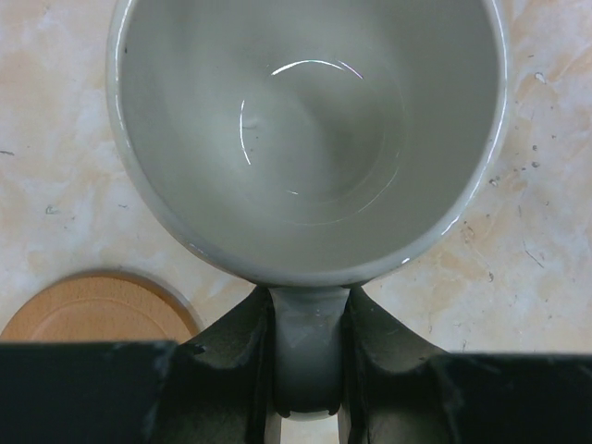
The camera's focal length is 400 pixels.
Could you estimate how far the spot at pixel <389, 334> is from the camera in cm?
around 8.3 cm
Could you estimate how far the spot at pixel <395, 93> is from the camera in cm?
around 14.3 cm
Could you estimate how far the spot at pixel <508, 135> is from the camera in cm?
around 17.6 cm
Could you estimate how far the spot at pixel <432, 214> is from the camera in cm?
around 10.9 cm
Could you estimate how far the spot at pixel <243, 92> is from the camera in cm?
around 14.8 cm
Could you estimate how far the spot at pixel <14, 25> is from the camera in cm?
around 17.4 cm
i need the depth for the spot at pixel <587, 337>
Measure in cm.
around 17.8 cm
